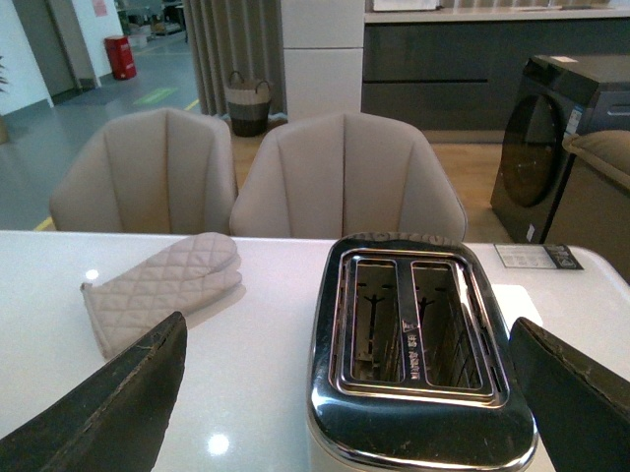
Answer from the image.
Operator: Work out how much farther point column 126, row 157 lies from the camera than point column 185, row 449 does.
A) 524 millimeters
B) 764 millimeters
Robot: A)
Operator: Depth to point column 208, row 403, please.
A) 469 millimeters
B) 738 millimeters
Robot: A)
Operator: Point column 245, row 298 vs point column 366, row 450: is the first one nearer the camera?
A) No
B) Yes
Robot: A)
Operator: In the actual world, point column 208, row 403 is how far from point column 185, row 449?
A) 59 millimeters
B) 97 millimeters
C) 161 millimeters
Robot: A)
